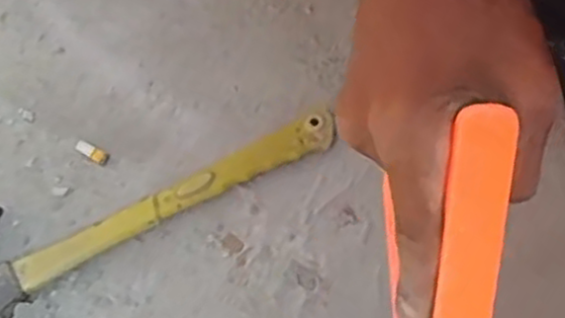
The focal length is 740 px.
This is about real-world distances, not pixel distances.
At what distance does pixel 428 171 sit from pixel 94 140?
1.205ft

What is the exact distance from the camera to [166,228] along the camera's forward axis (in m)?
0.555

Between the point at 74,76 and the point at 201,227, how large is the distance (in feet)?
0.517

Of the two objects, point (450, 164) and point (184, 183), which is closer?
point (450, 164)

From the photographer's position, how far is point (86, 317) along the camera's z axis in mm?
540

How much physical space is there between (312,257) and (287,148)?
82 mm

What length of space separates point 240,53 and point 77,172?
152mm

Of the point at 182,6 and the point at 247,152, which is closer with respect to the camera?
the point at 247,152

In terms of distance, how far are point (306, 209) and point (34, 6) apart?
0.276 meters

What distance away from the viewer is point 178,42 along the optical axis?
0.593 metres

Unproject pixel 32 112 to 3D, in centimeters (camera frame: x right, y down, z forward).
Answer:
(-18.9, -3.6, 58.6)

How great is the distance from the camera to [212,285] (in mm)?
540

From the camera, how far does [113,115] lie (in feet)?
1.902

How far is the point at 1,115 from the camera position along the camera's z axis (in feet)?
1.926

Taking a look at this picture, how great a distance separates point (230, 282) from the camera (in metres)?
0.540

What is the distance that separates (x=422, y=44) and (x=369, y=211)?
0.987ft

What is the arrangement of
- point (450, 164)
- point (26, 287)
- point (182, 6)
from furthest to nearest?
1. point (182, 6)
2. point (26, 287)
3. point (450, 164)

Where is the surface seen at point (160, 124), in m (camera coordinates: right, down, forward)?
(-0.092, -0.026, 0.577)

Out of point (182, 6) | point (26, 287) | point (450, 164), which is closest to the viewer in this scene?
point (450, 164)

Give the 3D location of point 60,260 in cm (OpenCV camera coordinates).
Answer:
(-15.1, 6.9, 53.2)

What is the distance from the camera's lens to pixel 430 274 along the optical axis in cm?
27.3

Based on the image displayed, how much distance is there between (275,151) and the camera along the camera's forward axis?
0.549 m

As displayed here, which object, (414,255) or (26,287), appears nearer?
(414,255)
